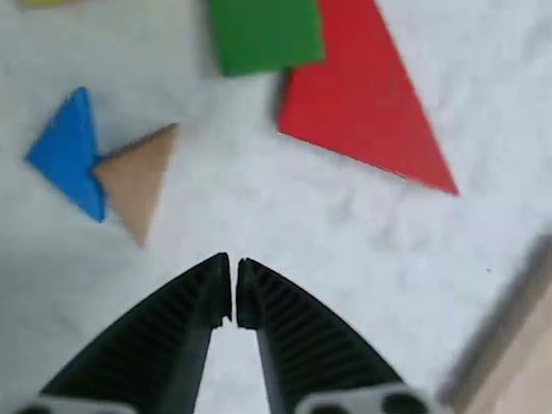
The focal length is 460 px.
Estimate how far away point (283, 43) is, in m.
0.163
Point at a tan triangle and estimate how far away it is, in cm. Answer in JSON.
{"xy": [136, 177], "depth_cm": 17.6}
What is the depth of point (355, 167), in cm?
18.3
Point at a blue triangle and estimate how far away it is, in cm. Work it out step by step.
Position in the image: (72, 158)
Endpoints: (30, 164), (98, 153)
Span in the image = sqrt((98 - 30)**2 + (164 - 153)**2) = 69 px
Physical span ~ 2.6 cm
Depth = focal length * physical span / span in the image = 460 * 2.6 / 69 = 17.3 cm
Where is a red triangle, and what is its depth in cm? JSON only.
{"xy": [356, 94], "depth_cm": 17.2}
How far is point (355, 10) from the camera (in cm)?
16.8
